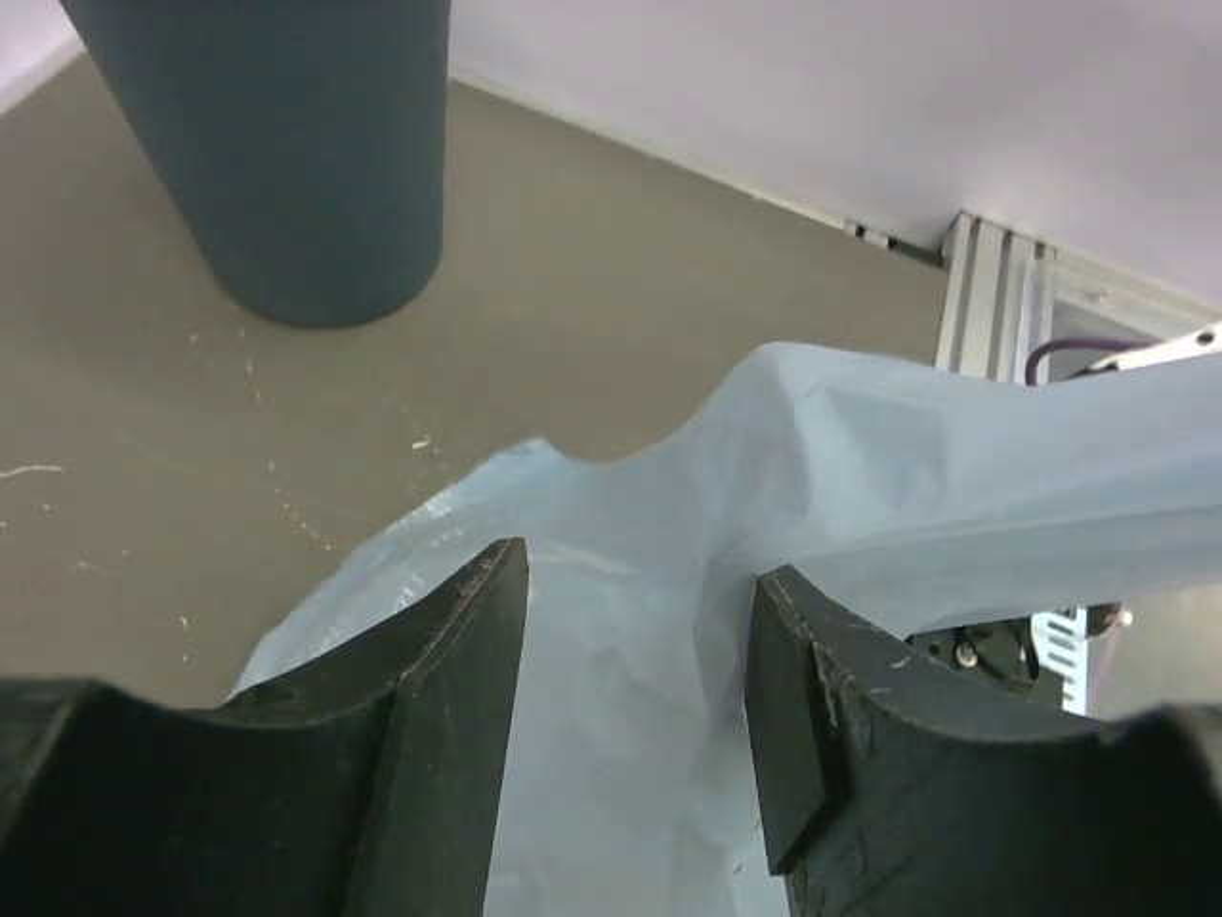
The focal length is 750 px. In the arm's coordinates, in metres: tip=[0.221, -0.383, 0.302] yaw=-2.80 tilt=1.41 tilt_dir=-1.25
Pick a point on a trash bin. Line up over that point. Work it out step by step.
Trash bin: pixel (287, 119)
Spot straight below the gripper: (553, 767)
Offset right in the picture ≈ -0.147 m
Offset up in the picture ≈ 0.251 m
Picture right, in the arm's axes = (cos(yaw), sin(yaw)) = (cos(-2.80), sin(-2.80)) = (-0.942, -0.335)
Picture up, in the arm's axes = (-sin(yaw), cos(yaw)) = (0.335, -0.942)
Move = offset right × picture right + offset up × picture up = -0.147 × (-0.942, -0.335) + 0.251 × (0.335, -0.942) = (0.223, -0.187) m
New position = tip + move = (0.221, -0.383) + (0.223, -0.187) = (0.444, -0.570) m
Distance to move = √(0.223² + (-0.187)²) = 0.291 m
Lined up before the move (within 0.02 m)? 0.291 ≥ 0.02, so no
